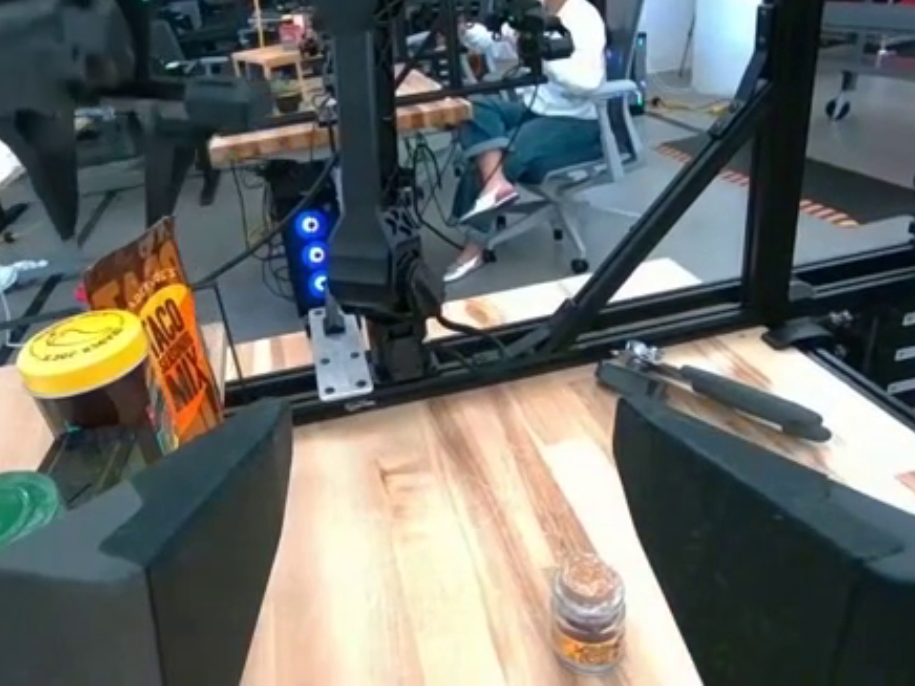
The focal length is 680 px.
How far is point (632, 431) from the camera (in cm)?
10.0
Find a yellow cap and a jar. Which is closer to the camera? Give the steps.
Yellow cap: at (82, 353), depth: about 26.3 cm
Jar: at (586, 590), depth: about 36.7 cm
Comparison: 26.3 < 36.7
Closer: yellow cap
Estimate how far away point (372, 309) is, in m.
0.607
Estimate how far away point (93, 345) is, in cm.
26.8
